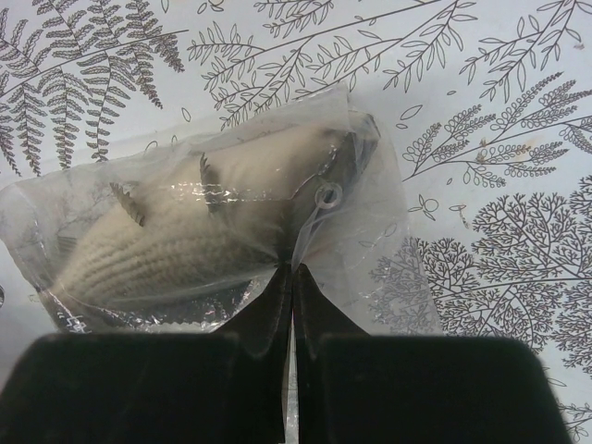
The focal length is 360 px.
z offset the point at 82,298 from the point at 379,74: 28 mm
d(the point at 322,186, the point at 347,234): 41 mm
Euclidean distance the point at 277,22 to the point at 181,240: 94 mm
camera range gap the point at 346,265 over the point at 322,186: 36 mm
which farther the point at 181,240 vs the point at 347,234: the point at 347,234
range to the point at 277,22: 143 mm
